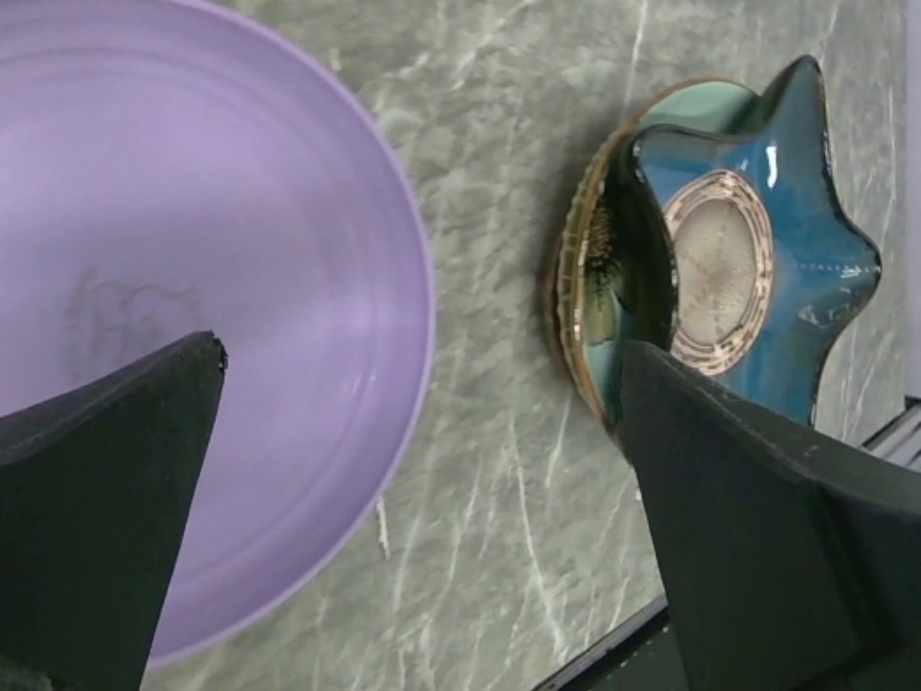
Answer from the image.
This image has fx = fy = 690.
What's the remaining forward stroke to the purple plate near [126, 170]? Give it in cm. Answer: Approximately 8.1 cm.
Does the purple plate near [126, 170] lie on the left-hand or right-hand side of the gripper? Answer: Left.
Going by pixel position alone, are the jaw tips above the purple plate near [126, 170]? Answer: No.
